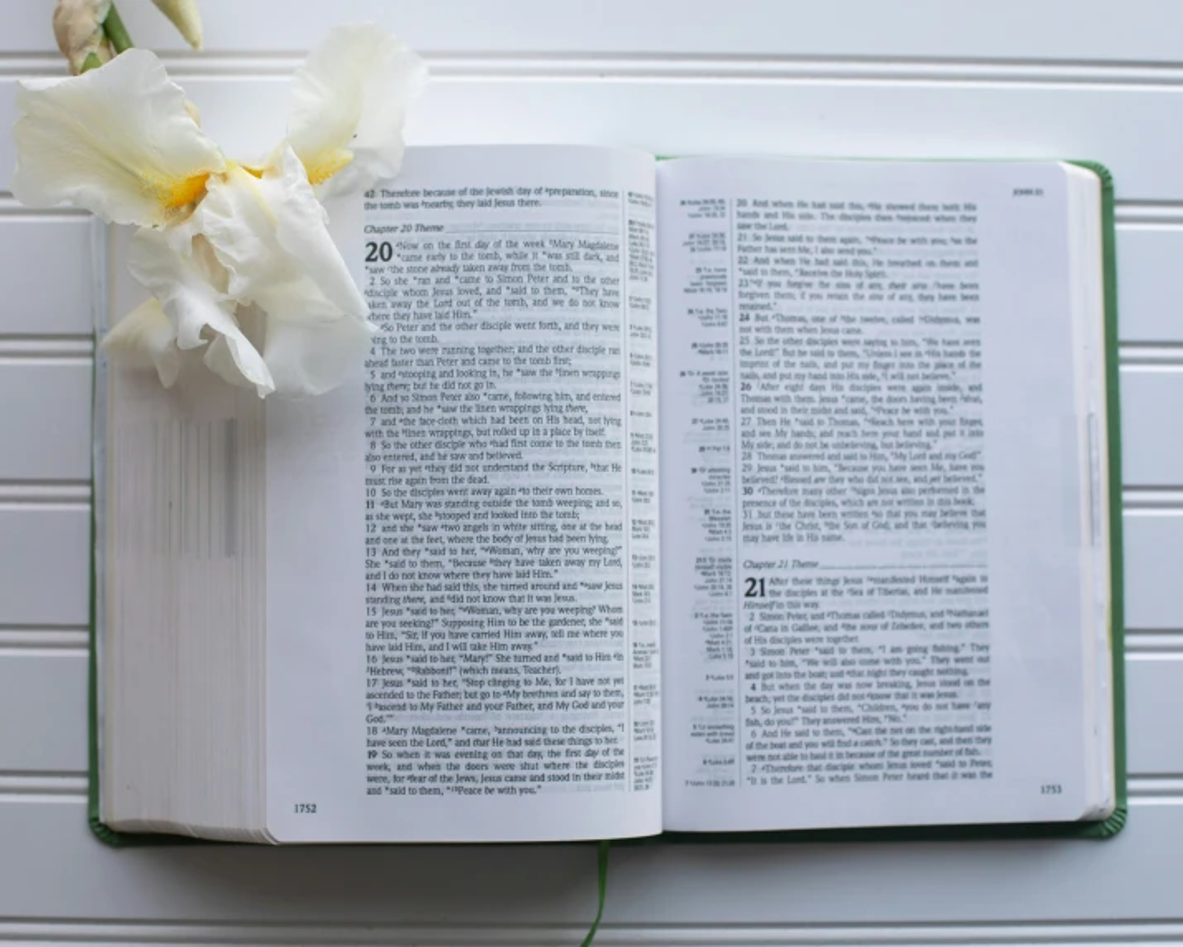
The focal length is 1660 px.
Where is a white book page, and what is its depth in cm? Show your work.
Pixel: (475, 515)
Opposite edges: (435, 838), (525, 148)
Size in the image = sqrt((525 - 435)**2 + (838 - 148)**2) = 696 px
True size ~ 22.1 cm
Depth = focal length * true size / size in the image = 1660 * 22.1 / 696 = 52.7 cm
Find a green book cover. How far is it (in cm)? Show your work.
Pixel: (866, 831)
Opposite edges: (96, 674), (1122, 600)
Size in the image = sqrt((1122 - 96)**2 + (674 - 600)**2) = 1029 px
True size ~ 34.2 cm
Depth = focal length * true size / size in the image = 1660 * 34.2 / 1029 = 55.2 cm
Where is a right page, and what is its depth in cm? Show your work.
Pixel: (877, 497)
Opposite edges: (867, 164), (887, 825)
Size in the image = sqrt((887 - 867)**2 + (825 - 164)**2) = 661 px
True size ~ 21.9 cm
Depth = focal length * true size / size in the image = 1660 * 21.9 / 661 = 55.0 cm
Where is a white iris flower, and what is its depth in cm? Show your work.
Pixel: (227, 207)
Opposite edges: (15, 134), (366, 307)
Size in the image = sqrt((366 - 15)**2 + (307 - 134)**2) = 391 px
True size ~ 11.8 cm
Depth = focal length * true size / size in the image = 1660 * 11.8 / 391 = 50.1 cm
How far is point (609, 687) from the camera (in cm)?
52.4
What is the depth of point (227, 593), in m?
0.529
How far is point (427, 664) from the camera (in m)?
0.526
